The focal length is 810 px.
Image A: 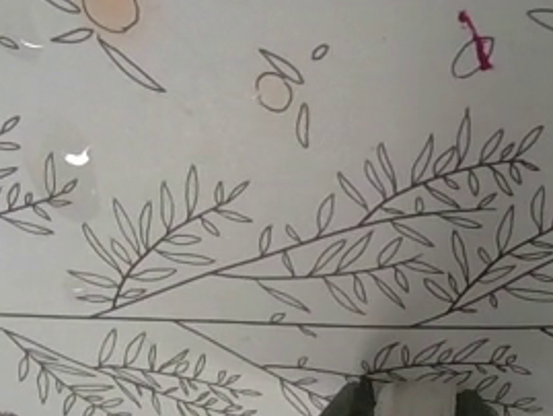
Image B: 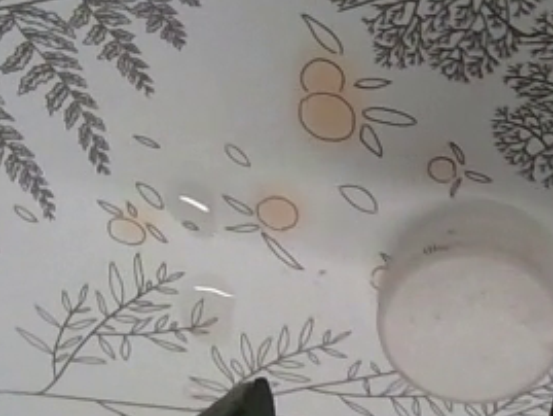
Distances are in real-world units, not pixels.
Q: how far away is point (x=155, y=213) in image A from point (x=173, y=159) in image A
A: 1.1 cm
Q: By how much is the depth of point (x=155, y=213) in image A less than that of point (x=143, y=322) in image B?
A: 5.0 cm
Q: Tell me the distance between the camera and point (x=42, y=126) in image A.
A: 14.2 cm
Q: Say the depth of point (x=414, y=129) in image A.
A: 12.1 cm
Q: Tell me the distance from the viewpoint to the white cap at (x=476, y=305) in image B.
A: 15.8 cm
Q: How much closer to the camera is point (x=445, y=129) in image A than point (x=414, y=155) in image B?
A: 3.9 cm
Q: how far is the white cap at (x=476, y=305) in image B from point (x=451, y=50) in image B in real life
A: 5.0 cm
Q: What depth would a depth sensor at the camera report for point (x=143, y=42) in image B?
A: 16.2 cm
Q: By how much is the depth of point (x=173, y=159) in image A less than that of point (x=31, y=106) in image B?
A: 3.7 cm
